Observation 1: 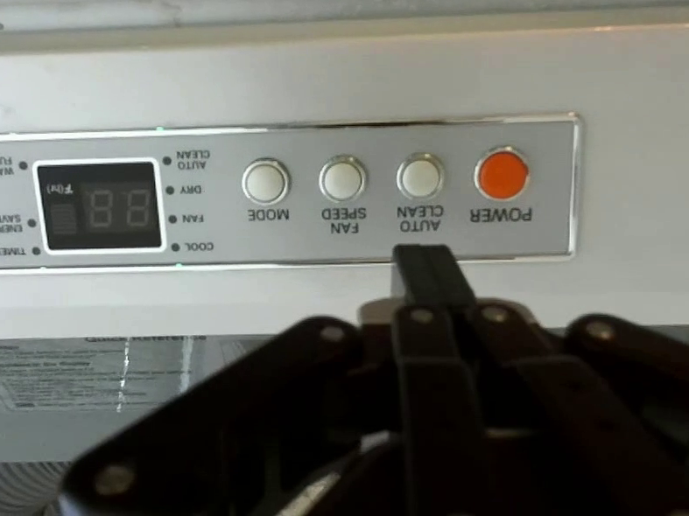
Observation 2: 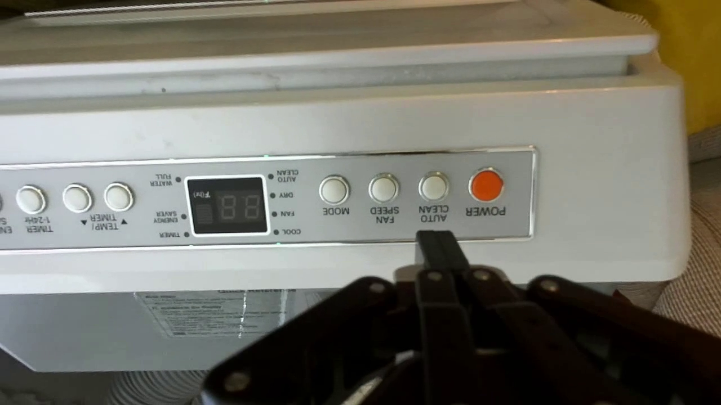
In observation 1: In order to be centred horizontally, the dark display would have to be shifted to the right.
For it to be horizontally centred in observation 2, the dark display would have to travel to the right.
